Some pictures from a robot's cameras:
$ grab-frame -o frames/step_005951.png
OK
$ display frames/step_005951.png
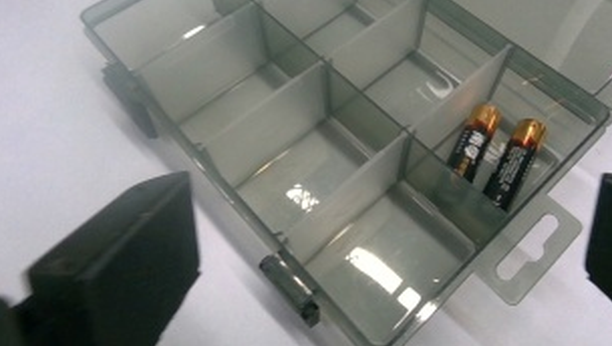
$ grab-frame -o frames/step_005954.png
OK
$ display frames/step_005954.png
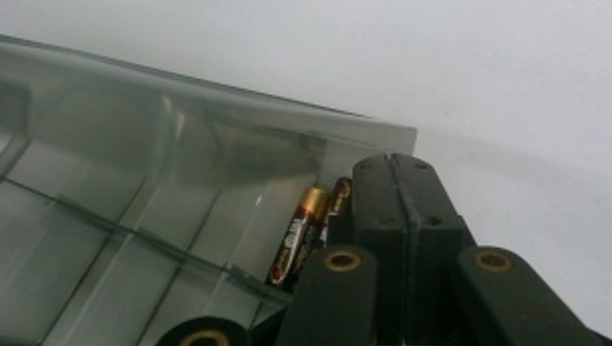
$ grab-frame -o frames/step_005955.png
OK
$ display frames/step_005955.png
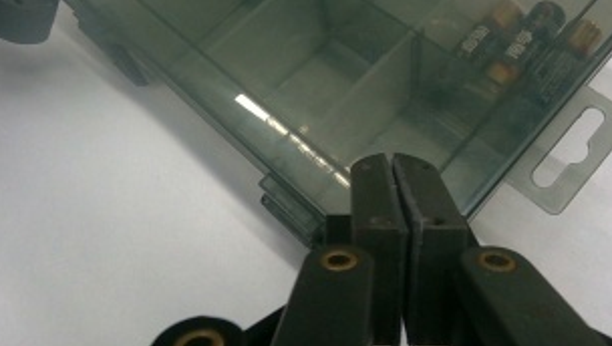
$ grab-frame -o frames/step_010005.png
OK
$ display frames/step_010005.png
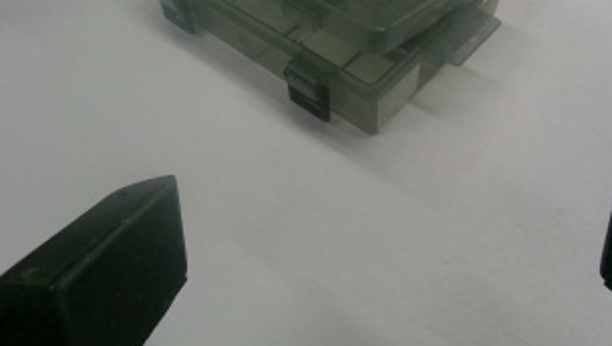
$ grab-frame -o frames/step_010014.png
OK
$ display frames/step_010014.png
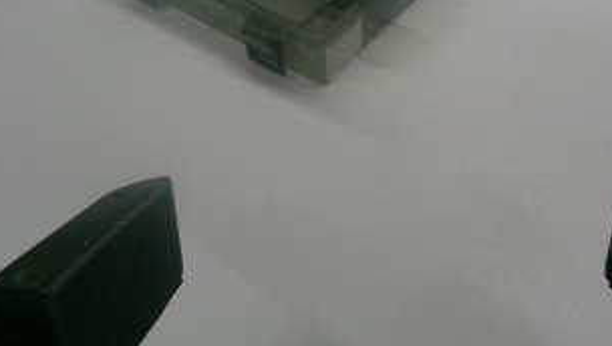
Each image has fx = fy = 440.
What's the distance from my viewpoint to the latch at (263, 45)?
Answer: 253 mm
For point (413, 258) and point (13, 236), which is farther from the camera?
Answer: point (13, 236)
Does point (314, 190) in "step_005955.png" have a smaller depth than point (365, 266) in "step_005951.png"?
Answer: yes
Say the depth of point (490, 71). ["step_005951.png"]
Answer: 181 mm
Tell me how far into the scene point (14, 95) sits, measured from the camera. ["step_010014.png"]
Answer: 286 mm
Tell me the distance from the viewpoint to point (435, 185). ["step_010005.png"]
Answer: 214 mm
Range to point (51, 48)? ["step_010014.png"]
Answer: 308 mm
